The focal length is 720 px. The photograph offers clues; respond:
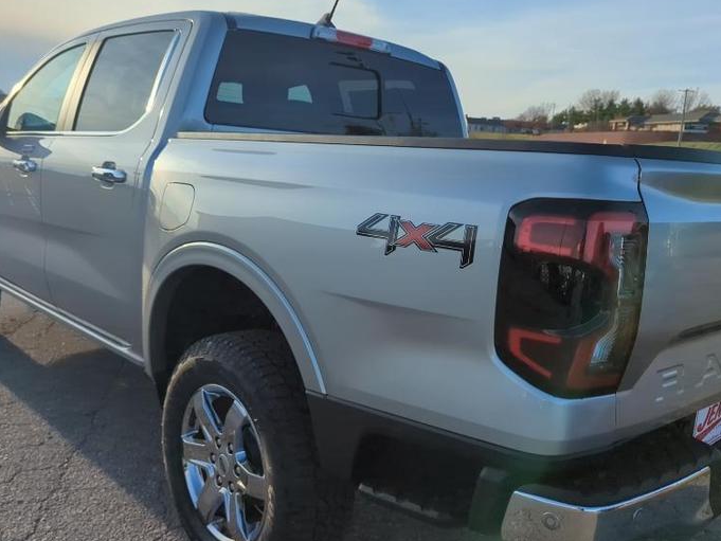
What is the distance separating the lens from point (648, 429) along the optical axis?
1.79 m

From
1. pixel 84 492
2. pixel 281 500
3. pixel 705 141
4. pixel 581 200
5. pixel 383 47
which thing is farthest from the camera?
pixel 705 141

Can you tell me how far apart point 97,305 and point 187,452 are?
102 cm

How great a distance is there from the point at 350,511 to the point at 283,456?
0.30 meters

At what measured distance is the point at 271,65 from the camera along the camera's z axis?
3271mm

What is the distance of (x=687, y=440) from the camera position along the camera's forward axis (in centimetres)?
189

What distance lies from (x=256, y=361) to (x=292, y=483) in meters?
0.39

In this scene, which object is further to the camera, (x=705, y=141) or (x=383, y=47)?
(x=705, y=141)

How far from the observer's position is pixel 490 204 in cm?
166

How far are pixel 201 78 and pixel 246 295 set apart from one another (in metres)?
0.96

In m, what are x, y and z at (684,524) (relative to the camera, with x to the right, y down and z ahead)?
(0.84, 0.66, 1.84)

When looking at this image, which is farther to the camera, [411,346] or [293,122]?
[293,122]

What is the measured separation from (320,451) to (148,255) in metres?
1.13

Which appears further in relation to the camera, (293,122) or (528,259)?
(293,122)

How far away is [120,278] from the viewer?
305 cm

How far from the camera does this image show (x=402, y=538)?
2.79 meters

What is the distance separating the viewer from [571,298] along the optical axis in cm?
158

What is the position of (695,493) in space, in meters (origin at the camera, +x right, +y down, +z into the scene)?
(0.86, 0.58, 1.82)

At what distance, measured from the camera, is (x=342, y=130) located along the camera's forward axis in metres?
3.55

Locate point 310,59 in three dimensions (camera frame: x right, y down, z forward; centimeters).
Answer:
(-23, -99, 342)

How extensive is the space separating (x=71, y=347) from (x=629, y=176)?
4.33 m

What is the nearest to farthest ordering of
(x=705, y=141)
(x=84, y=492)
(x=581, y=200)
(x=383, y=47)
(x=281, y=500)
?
(x=581, y=200)
(x=281, y=500)
(x=84, y=492)
(x=383, y=47)
(x=705, y=141)

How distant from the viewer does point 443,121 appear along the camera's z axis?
4.09m
